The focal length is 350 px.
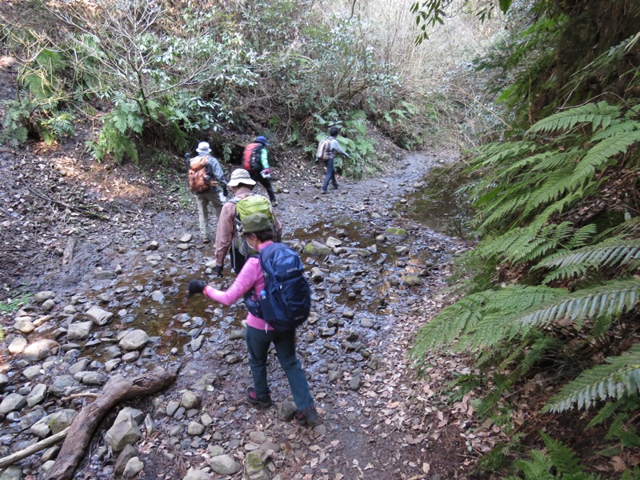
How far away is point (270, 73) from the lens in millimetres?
11062

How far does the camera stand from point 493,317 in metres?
2.08

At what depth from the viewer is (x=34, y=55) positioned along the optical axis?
756cm

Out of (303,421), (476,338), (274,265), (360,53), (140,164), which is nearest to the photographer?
(476,338)

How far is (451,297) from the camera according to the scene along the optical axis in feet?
15.3

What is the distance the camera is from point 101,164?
7.87 metres

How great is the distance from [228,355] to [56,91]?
7691 mm

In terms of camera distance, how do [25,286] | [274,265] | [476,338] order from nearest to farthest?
[476,338], [274,265], [25,286]

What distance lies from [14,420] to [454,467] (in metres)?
3.93

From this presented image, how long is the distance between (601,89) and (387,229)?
15.8 ft

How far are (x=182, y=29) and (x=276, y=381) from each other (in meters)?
9.57

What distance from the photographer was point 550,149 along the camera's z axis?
345cm

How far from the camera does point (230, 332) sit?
4.52 m

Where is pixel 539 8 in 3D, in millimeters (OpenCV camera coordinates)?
(2507, -2644, 3977)

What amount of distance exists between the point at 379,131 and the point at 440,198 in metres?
7.15

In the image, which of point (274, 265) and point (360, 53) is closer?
point (274, 265)

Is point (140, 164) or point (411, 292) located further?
point (140, 164)

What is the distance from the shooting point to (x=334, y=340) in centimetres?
441

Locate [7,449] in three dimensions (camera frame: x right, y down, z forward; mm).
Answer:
(-2721, 1822, 3033)

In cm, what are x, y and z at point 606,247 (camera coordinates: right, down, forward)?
(148, 4, 180)

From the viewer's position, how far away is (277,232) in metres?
4.22

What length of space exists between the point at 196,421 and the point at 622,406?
3216 millimetres

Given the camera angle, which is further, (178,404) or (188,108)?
(188,108)
